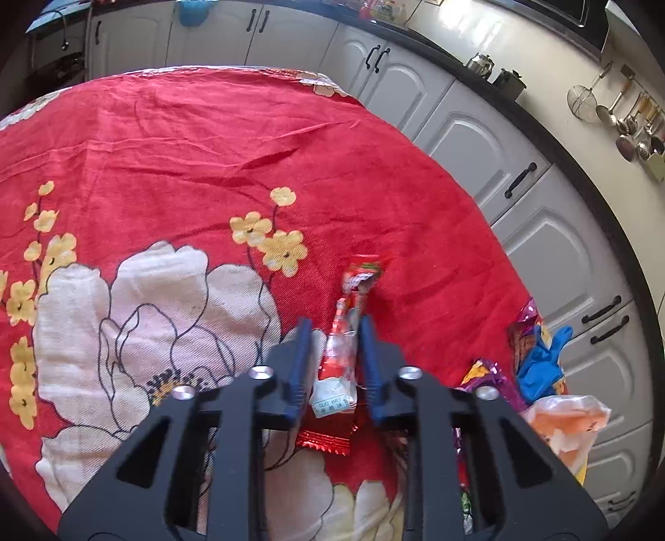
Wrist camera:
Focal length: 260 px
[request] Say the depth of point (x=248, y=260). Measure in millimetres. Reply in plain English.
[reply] The distance between the lens and point (x=248, y=260) is 126 millimetres.
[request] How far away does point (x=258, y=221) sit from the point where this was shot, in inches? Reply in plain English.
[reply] In this image, the depth of point (x=258, y=221) is roughly 5.6 inches.
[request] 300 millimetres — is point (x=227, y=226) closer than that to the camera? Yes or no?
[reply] Yes
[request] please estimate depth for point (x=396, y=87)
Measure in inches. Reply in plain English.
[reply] The z-distance from the camera to point (x=396, y=87) is 30.1 inches.
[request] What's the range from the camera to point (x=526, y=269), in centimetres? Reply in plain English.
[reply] Point (x=526, y=269) sits 52.8 centimetres from the camera.
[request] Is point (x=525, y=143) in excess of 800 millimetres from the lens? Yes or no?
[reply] No
